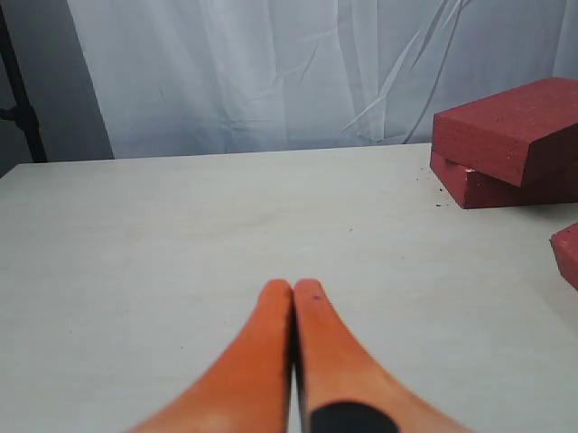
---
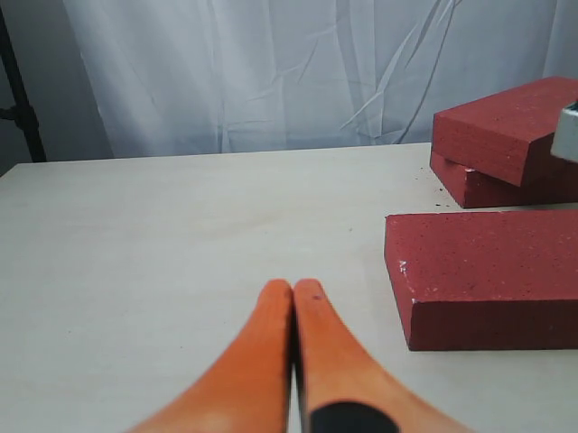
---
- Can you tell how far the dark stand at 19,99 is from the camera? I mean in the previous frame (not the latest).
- 27.7 inches
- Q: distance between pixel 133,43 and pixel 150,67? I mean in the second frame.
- 1.6 inches
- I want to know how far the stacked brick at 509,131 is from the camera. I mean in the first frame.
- 18.3 inches
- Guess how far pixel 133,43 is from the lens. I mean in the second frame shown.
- 26.0 inches
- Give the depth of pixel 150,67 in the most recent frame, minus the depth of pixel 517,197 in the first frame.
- 6.6 inches
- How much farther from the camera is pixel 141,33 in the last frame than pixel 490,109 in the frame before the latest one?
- 5.1 inches
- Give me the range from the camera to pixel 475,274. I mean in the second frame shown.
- 13.4 inches
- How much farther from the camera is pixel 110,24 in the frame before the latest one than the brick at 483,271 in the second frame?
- 12.1 inches
